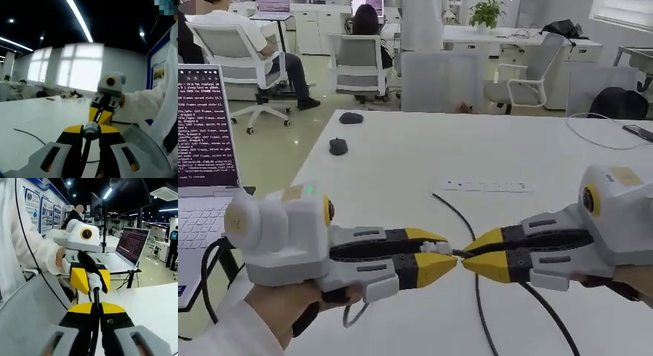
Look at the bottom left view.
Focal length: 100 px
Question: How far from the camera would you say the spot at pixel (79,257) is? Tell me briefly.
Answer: I'd estimate 208 millimeters.

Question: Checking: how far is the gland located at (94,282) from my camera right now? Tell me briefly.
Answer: I'd estimate 142 millimeters.

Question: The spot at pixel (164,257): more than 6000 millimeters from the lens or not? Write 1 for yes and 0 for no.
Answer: 0

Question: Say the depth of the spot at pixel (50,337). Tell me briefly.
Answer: The camera is 50 millimeters from the spot at pixel (50,337).

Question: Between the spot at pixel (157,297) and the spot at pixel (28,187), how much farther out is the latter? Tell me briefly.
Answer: The gap is 840 millimeters.

